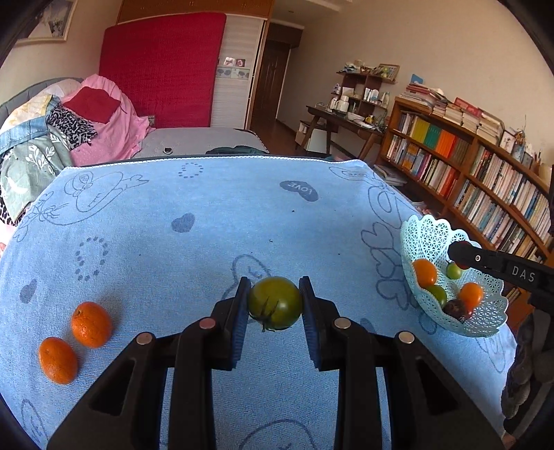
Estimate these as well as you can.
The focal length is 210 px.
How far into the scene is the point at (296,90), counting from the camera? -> roughly 3.81 meters
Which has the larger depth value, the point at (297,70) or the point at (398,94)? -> the point at (297,70)
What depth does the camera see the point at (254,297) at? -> roughly 0.10 meters
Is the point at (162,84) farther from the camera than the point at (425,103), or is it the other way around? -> the point at (162,84)
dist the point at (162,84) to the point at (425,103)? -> roughly 2.86 meters
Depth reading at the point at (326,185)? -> roughly 0.42 meters
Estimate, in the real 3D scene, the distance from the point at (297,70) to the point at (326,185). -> roughly 4.68 meters
